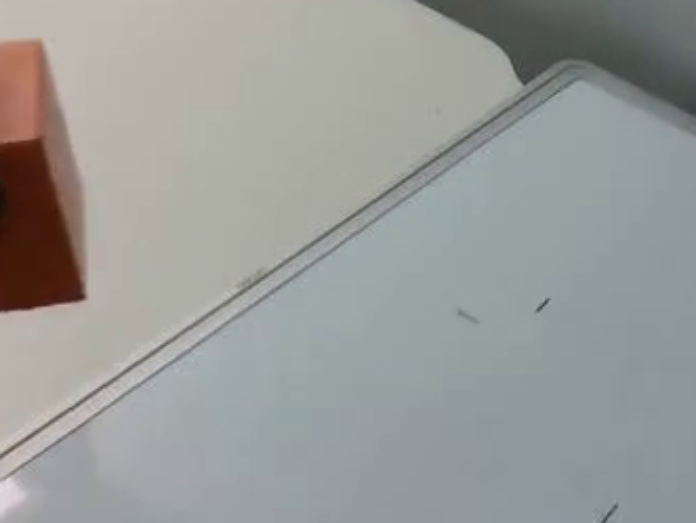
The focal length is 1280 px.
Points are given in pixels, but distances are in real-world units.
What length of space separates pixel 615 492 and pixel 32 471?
0.841 ft

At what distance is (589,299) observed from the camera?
662 mm

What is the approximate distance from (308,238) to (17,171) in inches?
15.09

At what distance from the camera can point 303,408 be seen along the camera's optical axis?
591 mm

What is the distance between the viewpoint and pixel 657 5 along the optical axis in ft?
2.644

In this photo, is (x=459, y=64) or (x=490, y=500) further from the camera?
(x=459, y=64)

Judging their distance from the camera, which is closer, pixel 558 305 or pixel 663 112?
pixel 558 305

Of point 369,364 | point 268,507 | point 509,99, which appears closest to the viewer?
point 268,507

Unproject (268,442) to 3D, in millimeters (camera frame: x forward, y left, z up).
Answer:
(575, 36, -82)

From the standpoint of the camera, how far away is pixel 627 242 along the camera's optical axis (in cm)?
70.0

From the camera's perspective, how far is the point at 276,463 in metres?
0.566

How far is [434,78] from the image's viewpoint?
817mm

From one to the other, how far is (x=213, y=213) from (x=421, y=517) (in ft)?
0.753

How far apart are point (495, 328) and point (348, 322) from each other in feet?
0.244

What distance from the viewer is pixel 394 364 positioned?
2.020 ft

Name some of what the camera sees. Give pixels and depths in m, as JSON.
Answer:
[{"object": "held orange cube", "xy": [9, 261], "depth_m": 0.323}]

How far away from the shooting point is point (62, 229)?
32.3cm

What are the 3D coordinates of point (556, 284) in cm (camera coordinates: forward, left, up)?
(66.8, -10.9, -1.2)
